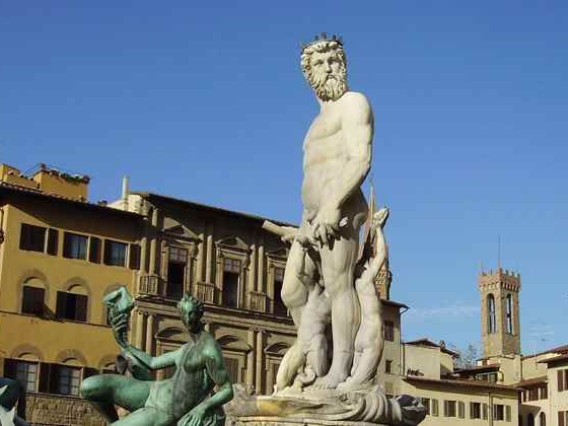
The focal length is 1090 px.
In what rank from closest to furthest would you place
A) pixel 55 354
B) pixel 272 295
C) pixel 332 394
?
1. pixel 332 394
2. pixel 55 354
3. pixel 272 295

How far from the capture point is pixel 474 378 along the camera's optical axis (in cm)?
7881

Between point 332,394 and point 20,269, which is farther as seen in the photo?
point 20,269

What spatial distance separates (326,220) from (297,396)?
182 centimetres

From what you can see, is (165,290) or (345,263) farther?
(165,290)

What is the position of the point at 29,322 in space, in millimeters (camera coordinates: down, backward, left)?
(4669, -46956, 10870)

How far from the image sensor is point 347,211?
36.0ft

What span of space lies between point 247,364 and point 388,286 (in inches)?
639

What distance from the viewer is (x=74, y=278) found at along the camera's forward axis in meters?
48.9

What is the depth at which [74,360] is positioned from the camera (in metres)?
47.8

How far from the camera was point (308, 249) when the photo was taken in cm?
1094

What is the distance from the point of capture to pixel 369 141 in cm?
1101

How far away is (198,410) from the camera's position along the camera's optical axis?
626 cm

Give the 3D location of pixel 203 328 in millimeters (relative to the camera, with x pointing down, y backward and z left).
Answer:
(700, -6623, 490)

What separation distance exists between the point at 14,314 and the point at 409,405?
38.4 meters

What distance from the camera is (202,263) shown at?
53805 mm

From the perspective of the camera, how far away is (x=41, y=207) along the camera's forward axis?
160ft

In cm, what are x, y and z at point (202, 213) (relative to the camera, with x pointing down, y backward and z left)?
(3, -5434, 407)

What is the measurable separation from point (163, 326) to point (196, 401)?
1794 inches

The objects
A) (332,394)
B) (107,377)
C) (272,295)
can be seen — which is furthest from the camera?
(272,295)

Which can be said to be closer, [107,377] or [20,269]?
[107,377]

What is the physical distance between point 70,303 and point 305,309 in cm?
3910

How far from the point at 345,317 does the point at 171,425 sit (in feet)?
14.4
